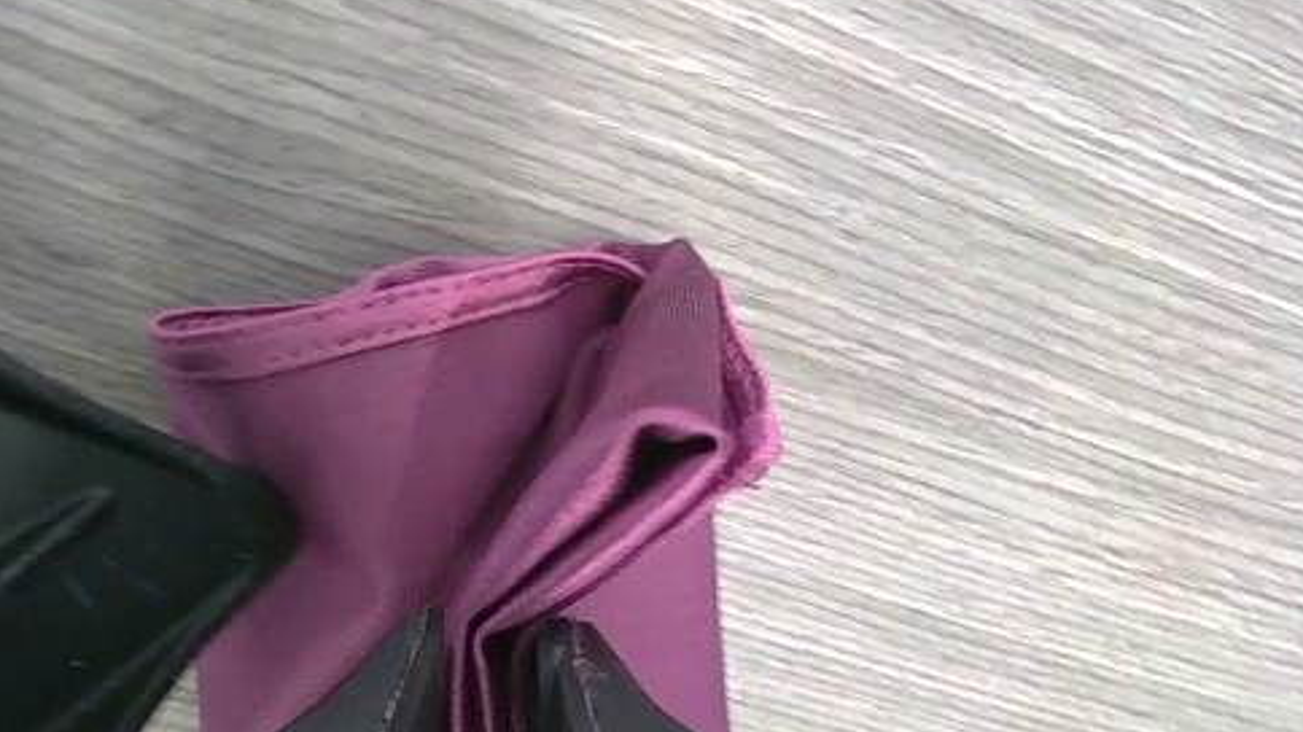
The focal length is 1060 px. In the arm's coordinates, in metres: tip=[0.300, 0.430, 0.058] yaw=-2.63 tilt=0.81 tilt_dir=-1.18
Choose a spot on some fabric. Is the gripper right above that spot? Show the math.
Fabric: at (502, 442)
Where the gripper would land: (495, 648)
Offset right in the picture ≈ 0.002 m
Offset up in the picture ≈ 0.029 m
Picture right, in the arm's axes = (cos(yaw), sin(yaw)) = (cos(-2.63), sin(-2.63)) = (-0.872, -0.490)
Picture up, in the arm's axes = (-sin(yaw), cos(yaw)) = (0.490, -0.872)
Move = offset right * picture right + offset up * picture up = 0.002 * (-0.872, -0.490) + 0.029 * (0.490, -0.872) = (0.012, -0.026) m
Target = tip + move = (0.300, 0.430) + (0.012, -0.026) = (0.312, 0.404) m
Length of the move = sqrt(0.012^2 + (-0.026)^2) = 0.029 m
Lined up (within 0.02 m)? 0.029 >= 0.02, so no
